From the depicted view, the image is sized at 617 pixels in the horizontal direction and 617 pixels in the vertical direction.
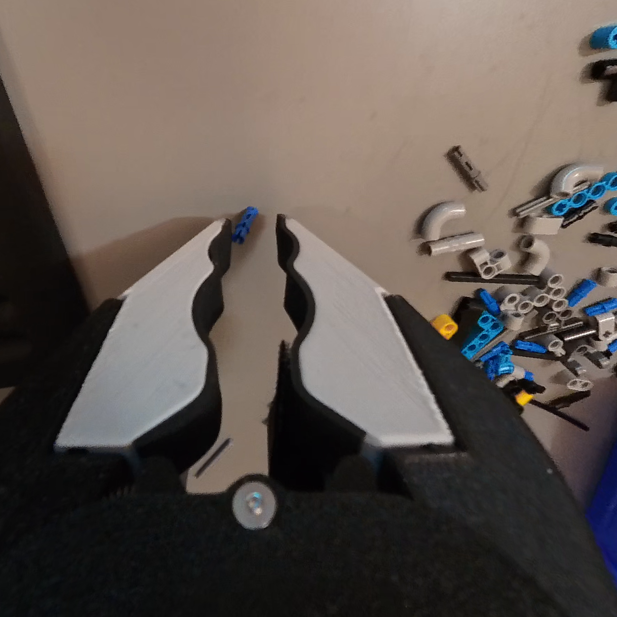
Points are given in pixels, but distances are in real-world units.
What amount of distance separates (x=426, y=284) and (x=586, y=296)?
88 millimetres

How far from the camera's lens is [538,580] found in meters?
0.057

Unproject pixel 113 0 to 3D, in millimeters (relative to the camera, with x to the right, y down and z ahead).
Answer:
(-66, -104, 108)

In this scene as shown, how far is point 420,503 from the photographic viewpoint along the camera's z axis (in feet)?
0.200

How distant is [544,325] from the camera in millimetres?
225

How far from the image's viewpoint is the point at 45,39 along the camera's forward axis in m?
0.110

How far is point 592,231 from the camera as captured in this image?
19.8 centimetres

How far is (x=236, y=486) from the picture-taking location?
0.061m

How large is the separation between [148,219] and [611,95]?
19.4 cm

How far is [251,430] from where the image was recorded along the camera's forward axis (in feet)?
0.779

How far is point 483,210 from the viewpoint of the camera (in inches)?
7.13

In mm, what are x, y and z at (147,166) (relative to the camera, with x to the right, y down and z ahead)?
(-66, -58, 141)

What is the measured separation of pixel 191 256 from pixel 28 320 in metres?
0.099

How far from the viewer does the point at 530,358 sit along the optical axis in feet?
0.788

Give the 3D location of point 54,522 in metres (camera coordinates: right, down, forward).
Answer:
(-0.034, 0.028, 0.050)
